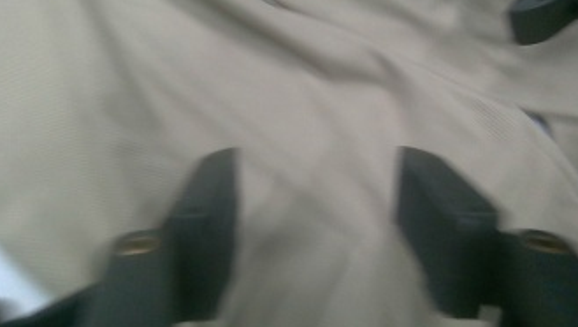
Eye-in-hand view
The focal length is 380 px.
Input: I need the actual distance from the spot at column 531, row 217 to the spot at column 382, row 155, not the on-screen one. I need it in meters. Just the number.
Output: 0.050
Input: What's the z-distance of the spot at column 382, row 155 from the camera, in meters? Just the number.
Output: 0.142
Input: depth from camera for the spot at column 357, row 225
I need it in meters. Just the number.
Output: 0.128
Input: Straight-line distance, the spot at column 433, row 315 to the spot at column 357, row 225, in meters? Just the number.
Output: 0.034
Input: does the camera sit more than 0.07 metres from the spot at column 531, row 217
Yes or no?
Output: Yes.
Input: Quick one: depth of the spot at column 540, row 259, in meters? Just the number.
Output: 0.064
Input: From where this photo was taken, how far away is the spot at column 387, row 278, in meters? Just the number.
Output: 0.120
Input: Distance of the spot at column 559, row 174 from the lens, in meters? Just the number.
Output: 0.127
